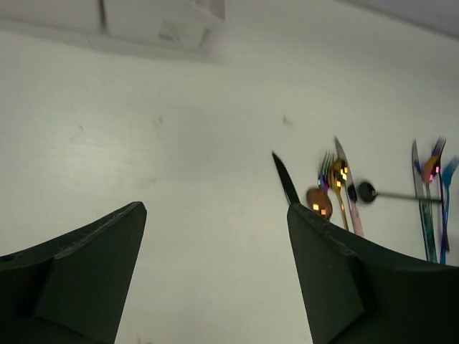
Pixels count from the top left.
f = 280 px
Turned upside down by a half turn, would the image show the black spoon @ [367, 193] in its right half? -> no
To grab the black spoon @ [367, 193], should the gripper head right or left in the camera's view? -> right
